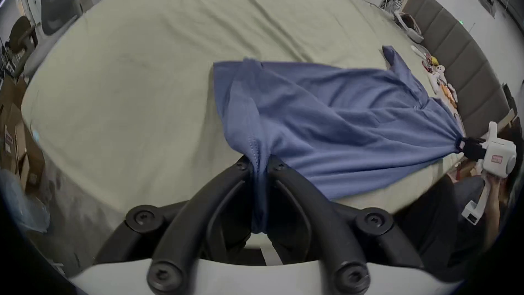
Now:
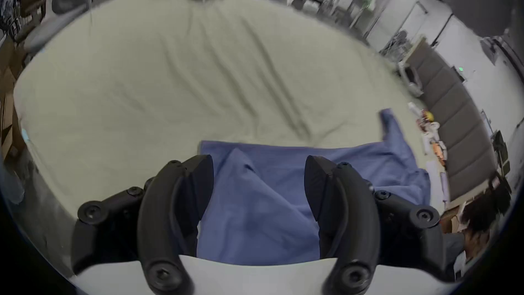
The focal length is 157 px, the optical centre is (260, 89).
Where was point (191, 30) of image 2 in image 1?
[185, 1]
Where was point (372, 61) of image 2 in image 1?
[368, 11]
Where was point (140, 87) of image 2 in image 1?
[144, 51]
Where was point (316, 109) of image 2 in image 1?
[316, 44]
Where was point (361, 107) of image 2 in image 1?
[362, 44]
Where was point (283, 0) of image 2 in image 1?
out of view
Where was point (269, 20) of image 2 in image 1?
out of view
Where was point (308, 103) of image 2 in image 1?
[307, 40]
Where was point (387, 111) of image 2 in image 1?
[389, 47]
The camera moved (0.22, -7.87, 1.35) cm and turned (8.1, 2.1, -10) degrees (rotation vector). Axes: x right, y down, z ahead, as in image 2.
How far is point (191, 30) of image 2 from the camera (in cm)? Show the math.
In image 1: (185, 1)
Lens distortion: too large to triangulate
Estimated depth ~ 42.6 cm
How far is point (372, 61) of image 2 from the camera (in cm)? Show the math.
In image 1: (368, 11)
Lens distortion: too large to triangulate
Estimated depth ~ 77.6 cm
